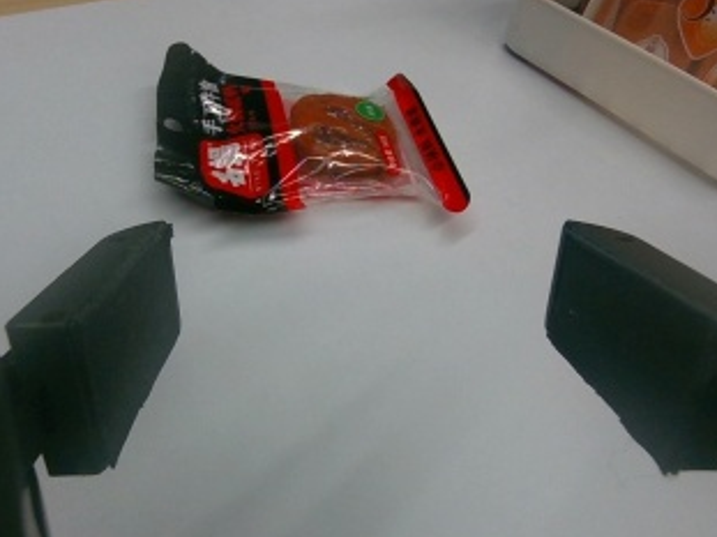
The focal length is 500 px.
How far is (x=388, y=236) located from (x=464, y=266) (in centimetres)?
4.1

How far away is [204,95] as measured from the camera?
0.868ft

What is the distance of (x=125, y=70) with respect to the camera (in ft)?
0.944

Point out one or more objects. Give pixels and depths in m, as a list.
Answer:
- packet (305, 144): 0.253 m

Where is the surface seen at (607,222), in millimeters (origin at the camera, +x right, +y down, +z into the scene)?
(146, -27, 302)

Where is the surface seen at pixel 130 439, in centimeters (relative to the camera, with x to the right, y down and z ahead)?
(-7.7, 5.7, 16.3)

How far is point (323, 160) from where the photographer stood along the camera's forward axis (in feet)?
0.822

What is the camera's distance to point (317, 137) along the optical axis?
256 mm

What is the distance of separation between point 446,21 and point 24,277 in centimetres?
38.2

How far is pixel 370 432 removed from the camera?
0.609ft

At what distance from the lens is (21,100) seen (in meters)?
0.252

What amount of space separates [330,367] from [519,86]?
0.290 metres

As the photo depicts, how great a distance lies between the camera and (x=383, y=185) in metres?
0.257

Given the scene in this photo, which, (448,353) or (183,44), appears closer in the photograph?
(448,353)

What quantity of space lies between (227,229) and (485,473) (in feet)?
0.491

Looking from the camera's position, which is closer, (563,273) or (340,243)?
(563,273)

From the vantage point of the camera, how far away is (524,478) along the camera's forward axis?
19.0 cm

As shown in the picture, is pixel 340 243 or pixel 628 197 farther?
pixel 628 197
